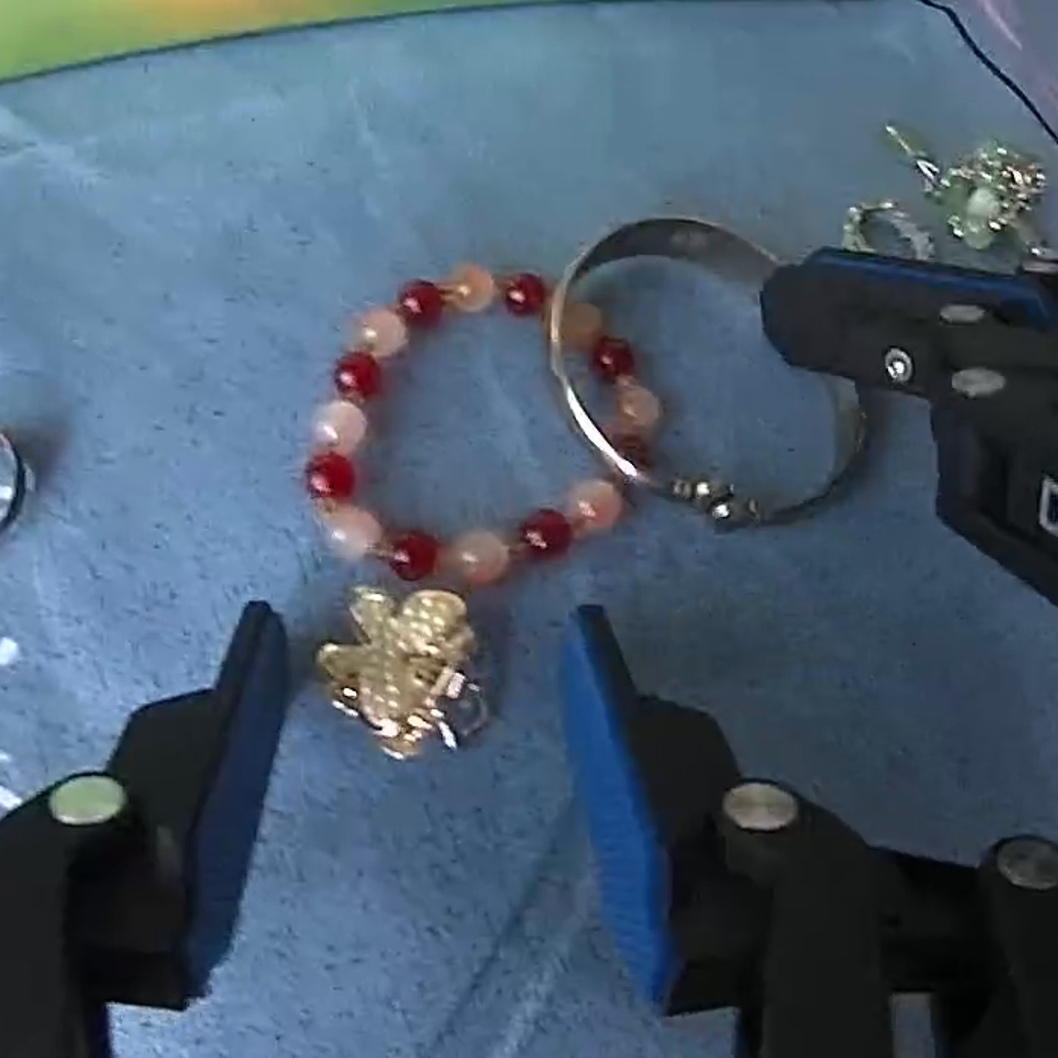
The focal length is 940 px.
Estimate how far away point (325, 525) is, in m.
0.14
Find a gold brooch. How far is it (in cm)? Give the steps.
Pixel: (408, 675)
Edge pixels: (316, 672), (475, 672)
Size in the image = 475 − 316 = 159 px
Real size ≈ 2.2 cm
Depth = focal length × real size / size in the image = 940 × 2.2 / 159 = 13.0 cm
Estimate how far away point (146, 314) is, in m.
0.16
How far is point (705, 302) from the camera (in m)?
0.17
